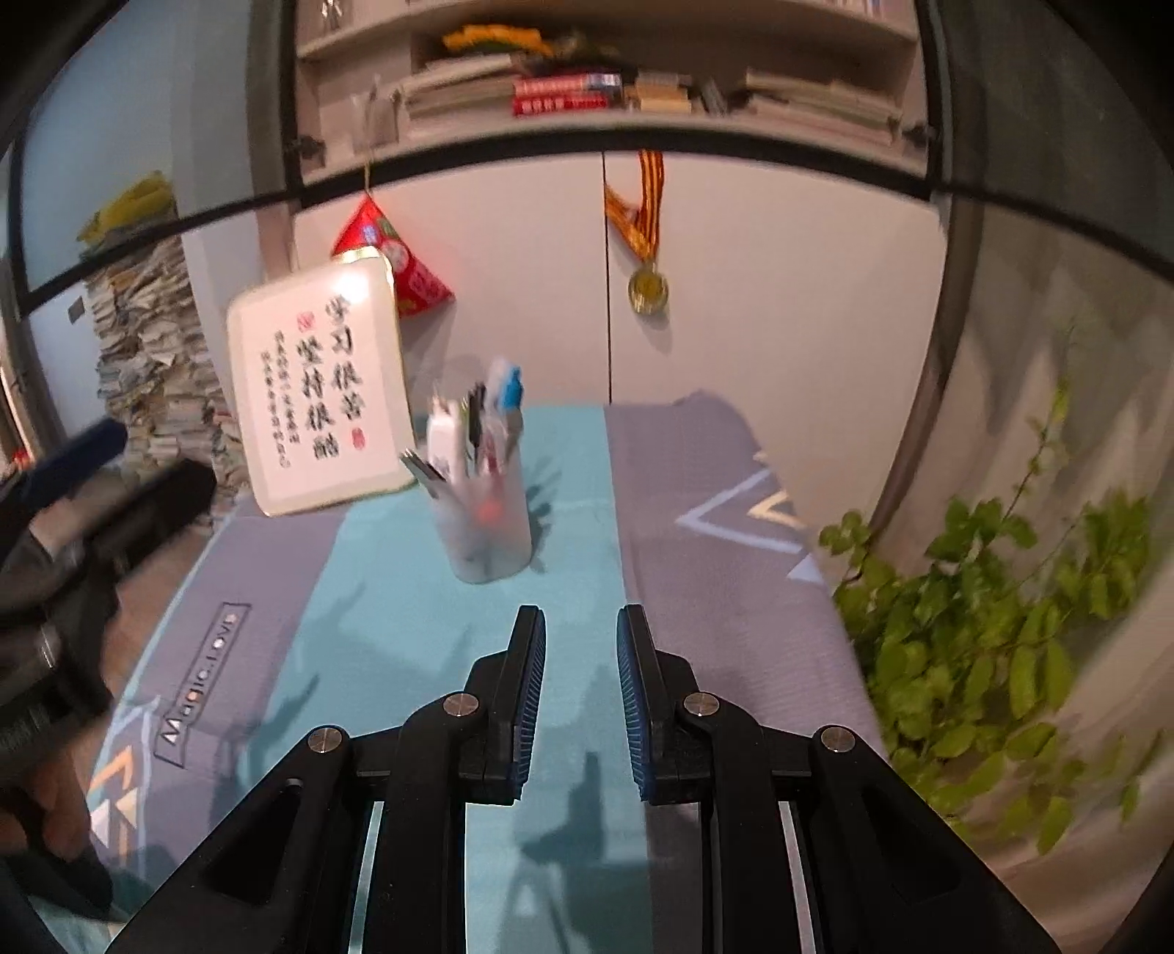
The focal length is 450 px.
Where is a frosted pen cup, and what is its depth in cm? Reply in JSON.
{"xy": [483, 518], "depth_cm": 29.1}
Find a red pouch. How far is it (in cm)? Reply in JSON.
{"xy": [368, 230], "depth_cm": 49.0}
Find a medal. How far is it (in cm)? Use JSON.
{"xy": [637, 227], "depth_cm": 52.7}
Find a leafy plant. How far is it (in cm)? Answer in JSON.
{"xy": [943, 664], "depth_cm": 36.3}
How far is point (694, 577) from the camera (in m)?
0.32
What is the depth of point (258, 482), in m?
0.38
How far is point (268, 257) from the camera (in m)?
0.52
